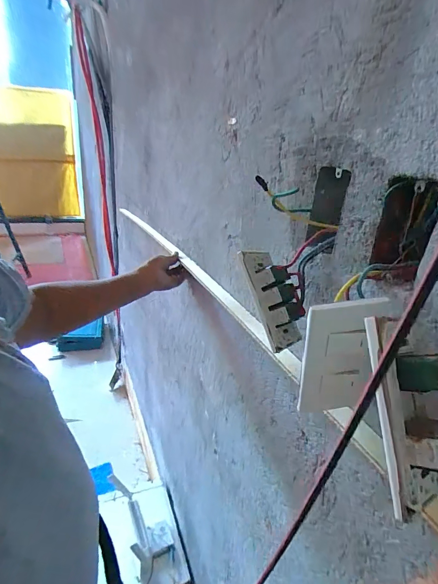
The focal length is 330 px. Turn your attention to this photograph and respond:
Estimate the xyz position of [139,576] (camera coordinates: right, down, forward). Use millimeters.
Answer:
(-237, 846, 974)

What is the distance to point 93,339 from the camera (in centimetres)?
228.6

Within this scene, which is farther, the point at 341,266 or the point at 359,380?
the point at 341,266

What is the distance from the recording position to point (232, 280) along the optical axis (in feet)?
1.990

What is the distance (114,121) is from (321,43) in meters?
1.529

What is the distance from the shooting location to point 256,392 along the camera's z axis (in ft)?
1.818

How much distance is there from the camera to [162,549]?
3.400 ft

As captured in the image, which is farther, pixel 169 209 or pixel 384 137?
pixel 169 209

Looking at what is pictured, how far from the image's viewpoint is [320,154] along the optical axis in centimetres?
37.1

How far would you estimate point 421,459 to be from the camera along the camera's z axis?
0.195 metres

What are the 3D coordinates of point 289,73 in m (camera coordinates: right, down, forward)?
(0.087, -0.270, 0.405)

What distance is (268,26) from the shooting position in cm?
42.7

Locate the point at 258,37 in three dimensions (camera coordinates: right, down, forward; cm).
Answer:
(5.5, -34.9, 45.0)

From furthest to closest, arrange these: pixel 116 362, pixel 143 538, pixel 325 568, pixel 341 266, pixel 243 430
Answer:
pixel 116 362 → pixel 143 538 → pixel 243 430 → pixel 325 568 → pixel 341 266

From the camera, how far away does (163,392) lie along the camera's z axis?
3.877ft

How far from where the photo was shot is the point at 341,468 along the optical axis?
380mm

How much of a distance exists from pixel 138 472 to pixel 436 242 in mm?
1641

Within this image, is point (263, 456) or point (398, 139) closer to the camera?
point (398, 139)

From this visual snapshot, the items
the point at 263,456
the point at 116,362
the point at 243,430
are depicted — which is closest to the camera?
the point at 263,456

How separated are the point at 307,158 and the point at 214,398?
1.792 ft

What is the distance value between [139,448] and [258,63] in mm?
1666

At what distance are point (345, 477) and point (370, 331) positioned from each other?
25.7 cm

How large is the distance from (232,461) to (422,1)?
718 millimetres
